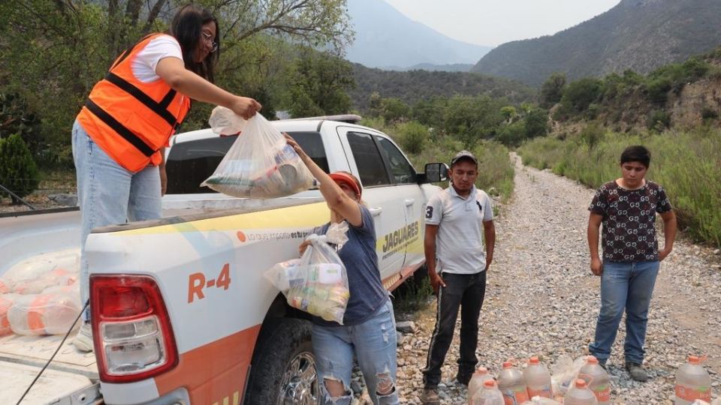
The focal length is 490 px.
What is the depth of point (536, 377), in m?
2.95
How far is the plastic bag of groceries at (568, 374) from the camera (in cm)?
315.4
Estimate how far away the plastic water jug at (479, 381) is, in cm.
285.5
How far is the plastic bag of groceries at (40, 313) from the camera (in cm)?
222.7
